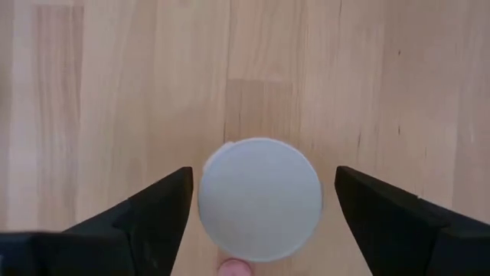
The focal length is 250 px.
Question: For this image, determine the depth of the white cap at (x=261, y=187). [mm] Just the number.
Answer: 86

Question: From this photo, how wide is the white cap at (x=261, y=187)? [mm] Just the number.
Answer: 43

